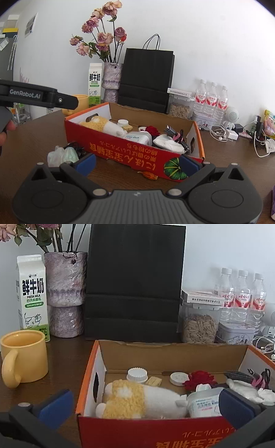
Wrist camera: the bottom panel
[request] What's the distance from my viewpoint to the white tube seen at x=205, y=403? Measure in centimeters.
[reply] 29.8 cm
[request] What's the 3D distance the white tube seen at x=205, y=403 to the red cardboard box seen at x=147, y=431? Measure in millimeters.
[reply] 104 mm
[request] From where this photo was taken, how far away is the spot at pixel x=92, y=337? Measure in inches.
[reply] 24.9 in
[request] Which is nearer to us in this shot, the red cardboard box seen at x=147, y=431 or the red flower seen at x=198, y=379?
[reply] the red cardboard box
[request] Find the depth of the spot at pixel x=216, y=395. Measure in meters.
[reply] 0.309 m
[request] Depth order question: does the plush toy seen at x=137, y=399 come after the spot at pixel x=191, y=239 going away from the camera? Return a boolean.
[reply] false
